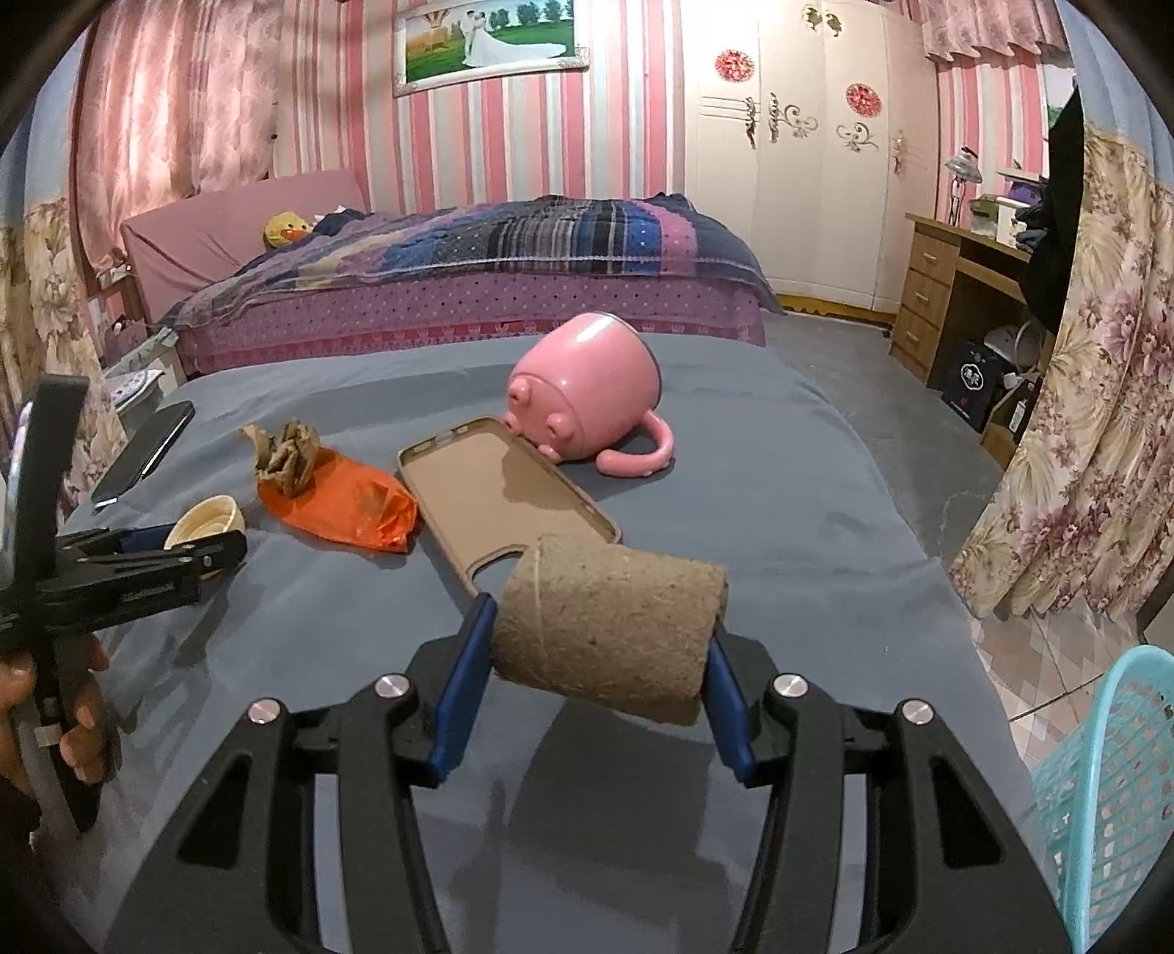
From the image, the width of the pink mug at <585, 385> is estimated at 90mm.
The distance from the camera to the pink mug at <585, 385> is 237mm.
